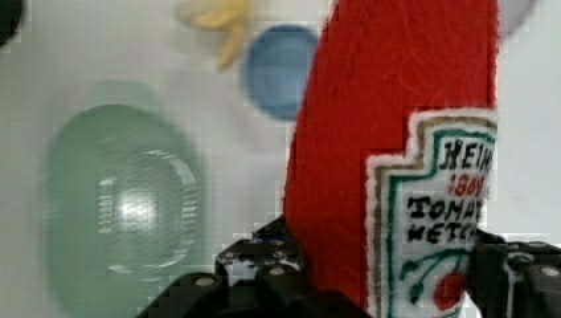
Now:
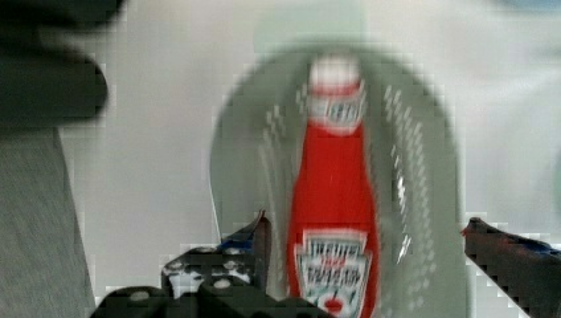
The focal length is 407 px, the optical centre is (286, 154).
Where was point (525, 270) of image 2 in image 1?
on the gripper
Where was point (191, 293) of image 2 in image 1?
on the gripper
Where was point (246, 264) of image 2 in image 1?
on the gripper
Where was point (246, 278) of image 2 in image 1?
on the gripper
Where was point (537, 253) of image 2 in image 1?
on the gripper
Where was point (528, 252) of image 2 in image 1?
on the gripper
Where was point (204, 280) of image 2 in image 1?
on the gripper
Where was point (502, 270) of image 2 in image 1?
on the gripper
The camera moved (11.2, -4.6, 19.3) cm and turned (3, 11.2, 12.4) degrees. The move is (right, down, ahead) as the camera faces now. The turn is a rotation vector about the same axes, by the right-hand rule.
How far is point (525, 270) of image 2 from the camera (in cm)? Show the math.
Same point in image 1: it moves with the camera, so can't triangulate
Depth ≈ 13.0 cm
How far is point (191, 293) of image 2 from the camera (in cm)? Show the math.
Same point in image 1: it moves with the camera, so can't triangulate
Depth ≈ 10.8 cm
